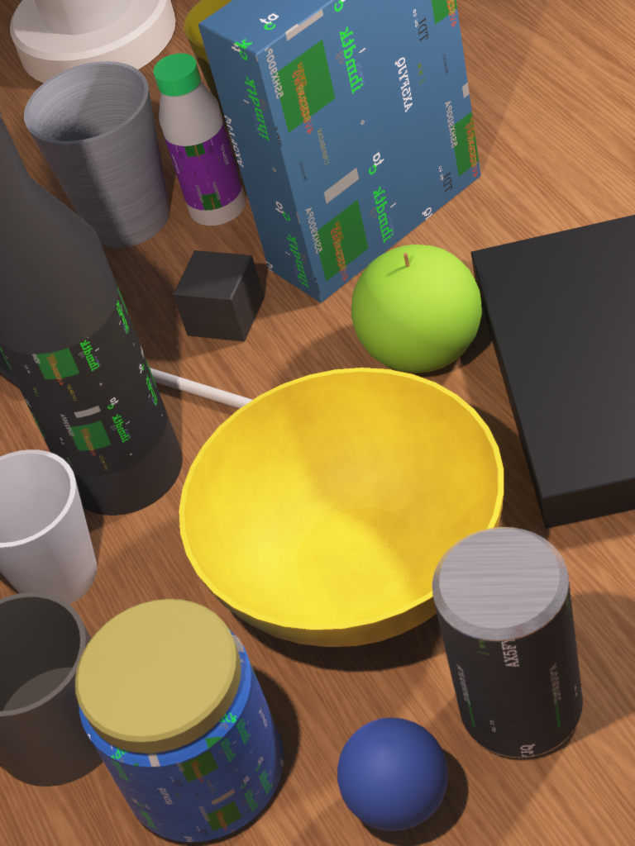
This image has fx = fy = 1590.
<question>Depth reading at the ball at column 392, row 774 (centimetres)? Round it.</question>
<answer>It's about 79 centimeters away.</answer>
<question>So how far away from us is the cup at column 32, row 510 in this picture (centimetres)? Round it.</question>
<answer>That's 97 centimeters.</answer>
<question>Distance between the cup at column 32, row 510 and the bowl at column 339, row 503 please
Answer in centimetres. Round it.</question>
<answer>Around 19 centimeters, point to point.</answer>
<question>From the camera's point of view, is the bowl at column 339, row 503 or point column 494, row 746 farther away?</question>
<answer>The bowl at column 339, row 503 is more distant.</answer>
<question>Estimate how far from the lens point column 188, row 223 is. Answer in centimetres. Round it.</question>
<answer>Its depth is about 117 centimeters.</answer>
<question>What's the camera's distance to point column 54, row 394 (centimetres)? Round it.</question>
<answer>It's about 91 centimeters away.</answer>
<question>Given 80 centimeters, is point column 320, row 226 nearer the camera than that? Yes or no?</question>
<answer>No.</answer>
